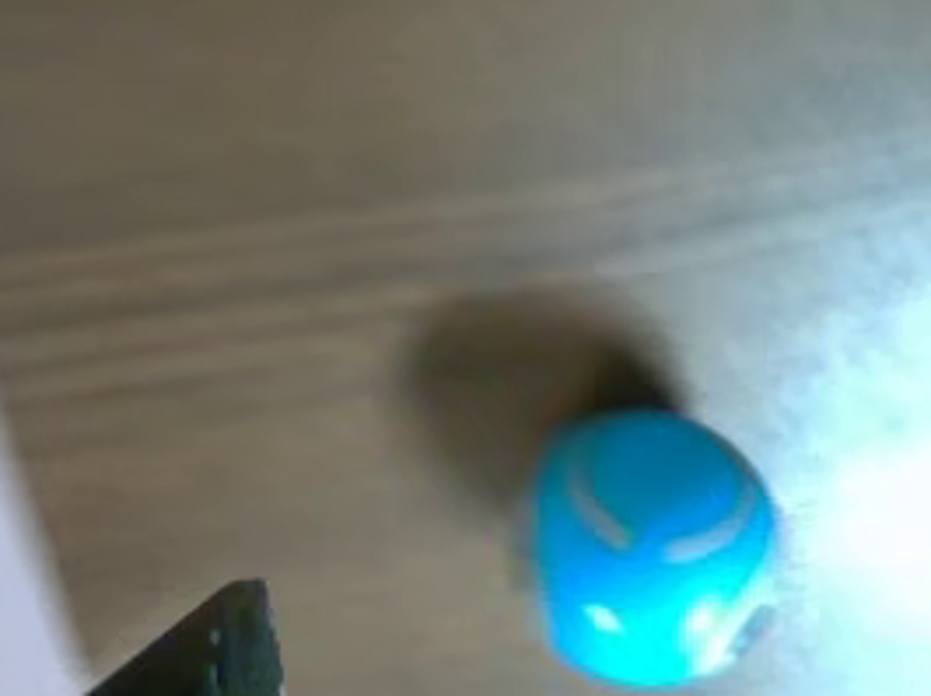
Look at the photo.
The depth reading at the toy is 0.235 m.
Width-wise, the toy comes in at 0.051 m.
